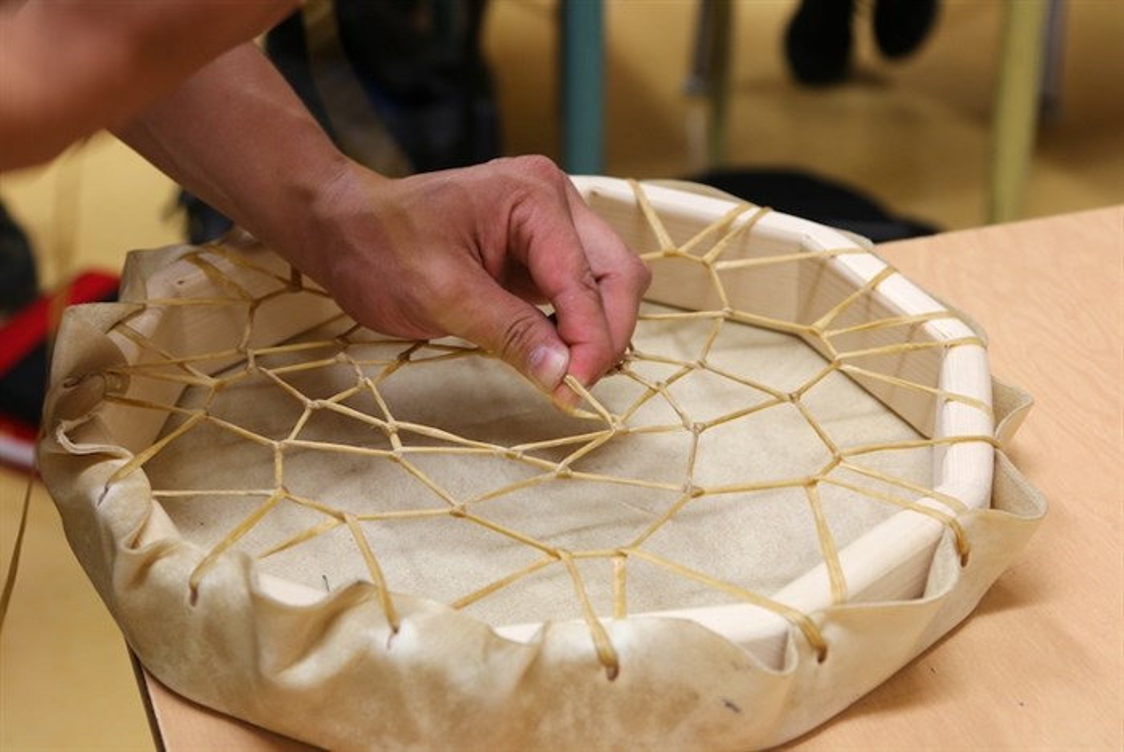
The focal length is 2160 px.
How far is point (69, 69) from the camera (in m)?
0.71
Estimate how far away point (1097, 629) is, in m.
0.90
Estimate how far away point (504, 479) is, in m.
0.94
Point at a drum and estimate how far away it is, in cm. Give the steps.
Position in the image: (538, 514)
Opposite edges: (57, 498), (1028, 490)
Size in the image = sqrt((1028 - 57)^2 + (498 - 490)^2) = 971 px
Real size ≈ 41.0 cm
Depth = focal length * real size / size in the image = 2160 * 41.0 / 971 = 91.2 cm
